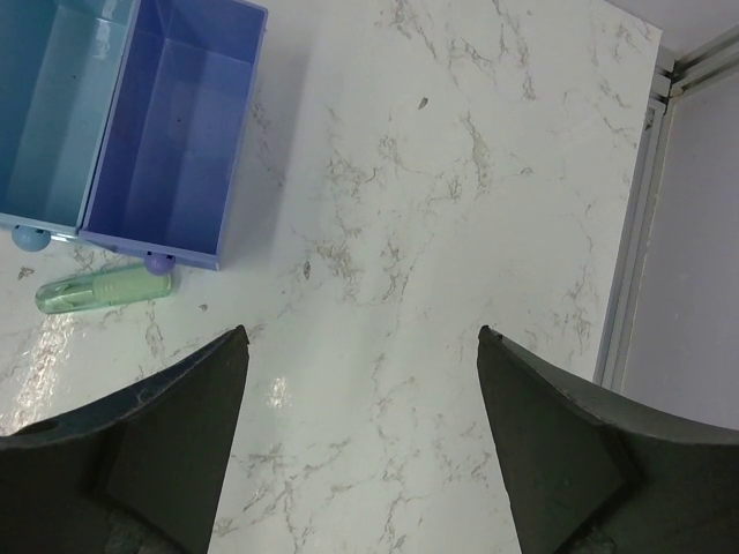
**How much distance separates the camera from the spot at pixel 203,98, in cm? Return JSON.**
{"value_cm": 33.7}

**I'm trying to tell which is farther from the camera, the spot at pixel 542,346 or the spot at pixel 125,451. Return JSON.**
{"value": "spot at pixel 542,346"}

**Find the depth of the spot at pixel 395,147. Answer in cm. Return JSON.**
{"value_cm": 37.6}

**Would you say the spot at pixel 79,313 sits under 50 centimeters away from the camera? Return JSON.**
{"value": true}

**From the camera, how far is the spot at pixel 280,130, in cm? Return JSON.**
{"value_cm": 35.3}

**From this vantage point, how far off is the spot at pixel 207,232, in cm? Return JSON.**
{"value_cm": 33.2}

